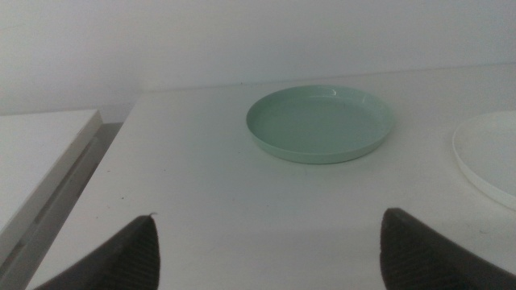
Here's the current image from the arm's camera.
The distance from the fingertips to the shallow round mint-green bowl seen at 320,123 is 37.5 cm.
The arm's lateral step to align the jaws with the shallow round white bowl seen at 492,157 is 24.2 cm right.
The shallow round white bowl seen at 492,157 has a depth from the camera of 38.5 cm.
